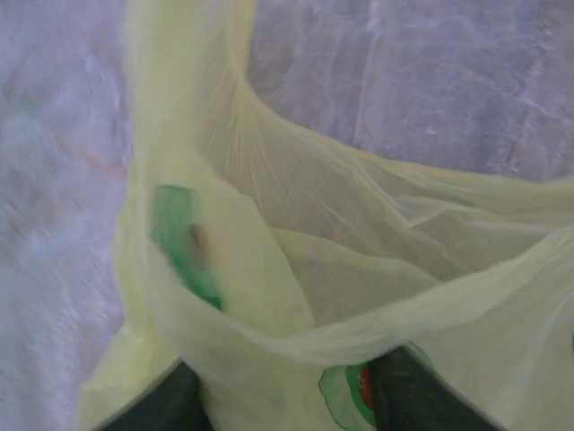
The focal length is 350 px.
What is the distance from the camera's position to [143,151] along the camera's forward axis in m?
0.154

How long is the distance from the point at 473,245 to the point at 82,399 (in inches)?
6.81

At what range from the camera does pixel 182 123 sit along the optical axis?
0.151 m

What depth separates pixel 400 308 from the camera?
0.128m

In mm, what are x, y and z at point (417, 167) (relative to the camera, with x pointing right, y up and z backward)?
(49, 19, -134)

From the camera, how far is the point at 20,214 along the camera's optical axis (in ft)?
0.541

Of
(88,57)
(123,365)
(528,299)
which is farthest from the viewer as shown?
(88,57)

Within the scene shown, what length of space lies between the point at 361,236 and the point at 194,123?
8.5cm

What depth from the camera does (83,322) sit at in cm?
15.4

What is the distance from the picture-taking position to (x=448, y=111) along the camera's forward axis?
134 millimetres

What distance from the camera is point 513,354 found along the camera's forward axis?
4.56 inches

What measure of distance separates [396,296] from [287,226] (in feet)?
0.159

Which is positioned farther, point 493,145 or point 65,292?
point 65,292

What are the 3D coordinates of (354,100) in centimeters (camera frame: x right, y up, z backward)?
(2.6, 4.7, -14.1)

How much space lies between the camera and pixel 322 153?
13.9 cm

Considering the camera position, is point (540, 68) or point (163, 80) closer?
point (540, 68)

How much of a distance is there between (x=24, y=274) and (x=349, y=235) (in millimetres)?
150

